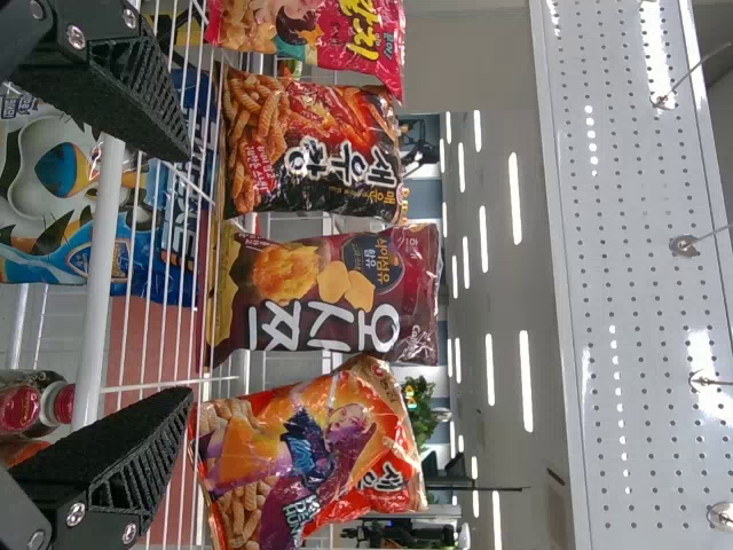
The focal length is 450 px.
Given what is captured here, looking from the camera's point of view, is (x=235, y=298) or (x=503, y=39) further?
(x=503, y=39)

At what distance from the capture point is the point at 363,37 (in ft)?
1.609

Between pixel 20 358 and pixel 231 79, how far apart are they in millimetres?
390

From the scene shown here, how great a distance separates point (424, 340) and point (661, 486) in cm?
27.6

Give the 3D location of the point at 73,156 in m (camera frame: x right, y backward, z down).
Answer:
(-0.297, -0.447, -0.116)

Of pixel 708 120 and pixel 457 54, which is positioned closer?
pixel 708 120

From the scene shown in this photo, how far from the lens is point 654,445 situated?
45.6 cm

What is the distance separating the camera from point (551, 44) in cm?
54.7

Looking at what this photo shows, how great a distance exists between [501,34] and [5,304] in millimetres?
2142

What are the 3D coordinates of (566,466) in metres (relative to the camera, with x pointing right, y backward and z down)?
(0.202, -0.465, 0.202)

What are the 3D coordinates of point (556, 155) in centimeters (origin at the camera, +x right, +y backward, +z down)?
(21.3, -52.0, -13.6)

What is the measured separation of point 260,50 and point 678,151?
0.476 meters

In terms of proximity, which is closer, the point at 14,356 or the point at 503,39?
the point at 14,356

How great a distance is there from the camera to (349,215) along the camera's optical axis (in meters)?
0.503

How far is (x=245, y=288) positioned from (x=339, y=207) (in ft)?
0.442

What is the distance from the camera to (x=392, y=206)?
1.694ft

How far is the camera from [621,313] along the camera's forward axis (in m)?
0.482

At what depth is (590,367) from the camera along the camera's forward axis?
473mm

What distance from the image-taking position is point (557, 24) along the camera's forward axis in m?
0.551

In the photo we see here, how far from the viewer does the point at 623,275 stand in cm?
48.9

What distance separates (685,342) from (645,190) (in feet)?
0.562
